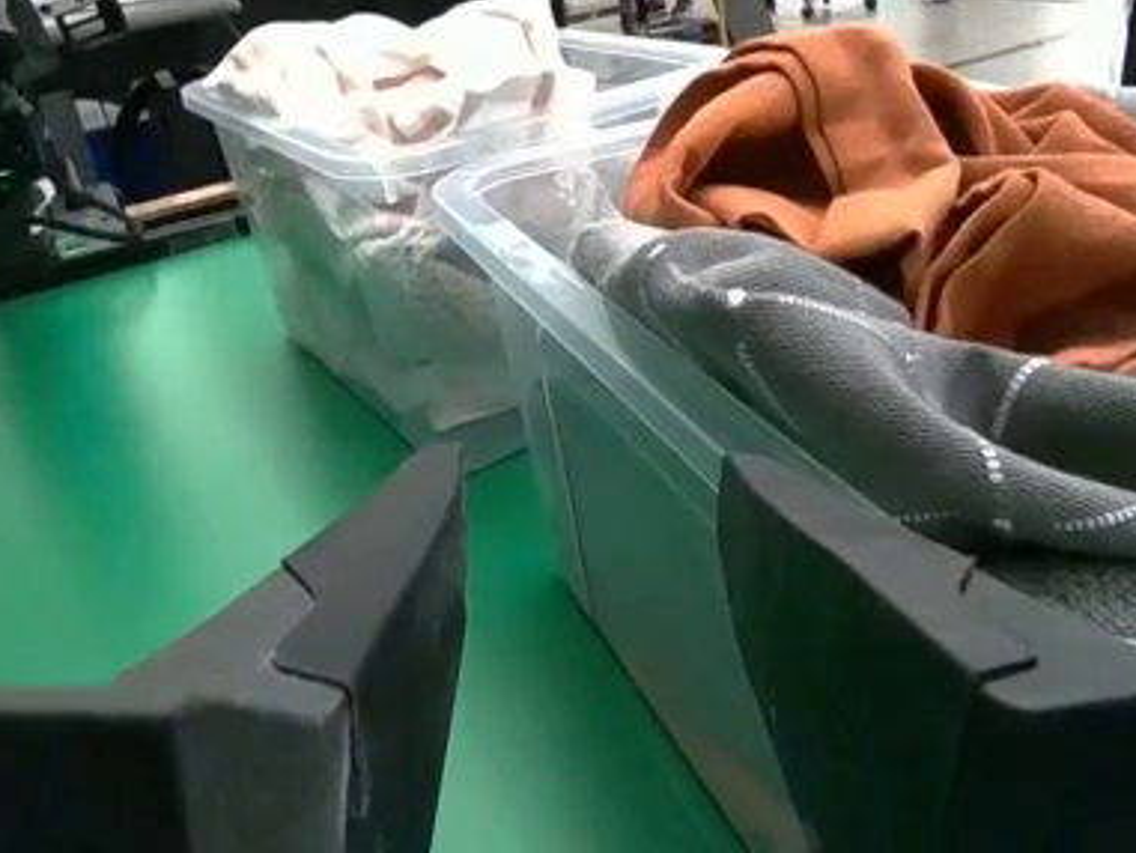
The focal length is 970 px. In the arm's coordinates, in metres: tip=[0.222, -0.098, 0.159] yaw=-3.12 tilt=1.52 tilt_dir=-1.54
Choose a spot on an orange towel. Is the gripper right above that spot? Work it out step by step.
Orange towel: pixel (1125, 243)
Spot straight below the gripper: below the image
Offset right in the image: about 0.133 m
Offset up in the image: about 0.121 m
Image right, in the arm's axes = (cos(yaw), sin(yaw)) = (cos(-3.12), sin(-3.12)) = (-1.000, -0.022)
Image up, in the arm's axes = (-sin(yaw), cos(yaw)) = (0.022, -1.000)
Move = offset right * image right + offset up * image up = 0.133 * (-1.000, -0.022) + 0.121 * (0.022, -1.000) = (-0.130, -0.124) m
New position = tip + move = (0.222, -0.098) + (-0.130, -0.124) = (0.092, -0.222) m
Length of the move = sqrt((-0.130)^2 + (-0.124)^2) = 0.180 m
Lined up (within 0.02 m)? 0.180 >= 0.02, so no
